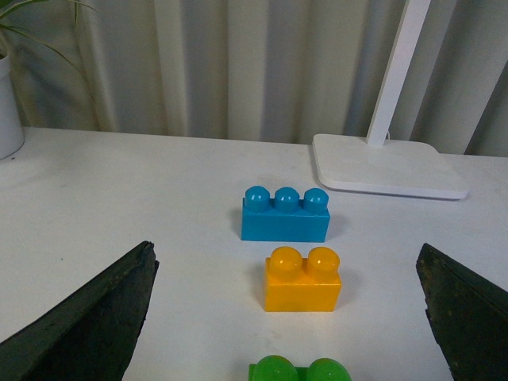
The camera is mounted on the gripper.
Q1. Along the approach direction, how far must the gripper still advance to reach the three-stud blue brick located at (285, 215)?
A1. About 0.205 m.

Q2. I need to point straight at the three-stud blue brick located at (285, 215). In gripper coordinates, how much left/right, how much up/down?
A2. 0.024 m right and 0.122 m down.

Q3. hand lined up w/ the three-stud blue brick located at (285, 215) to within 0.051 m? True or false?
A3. False.

